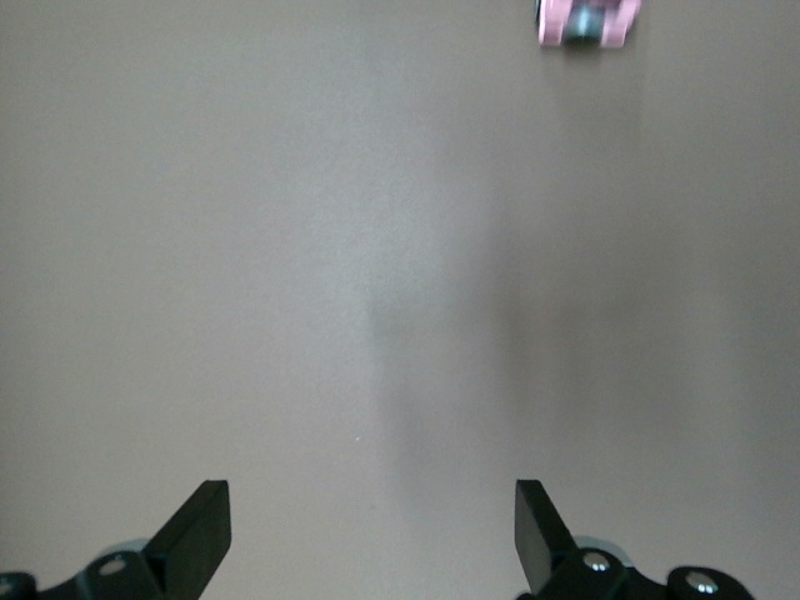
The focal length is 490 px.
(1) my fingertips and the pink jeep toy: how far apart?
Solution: 0.288m.
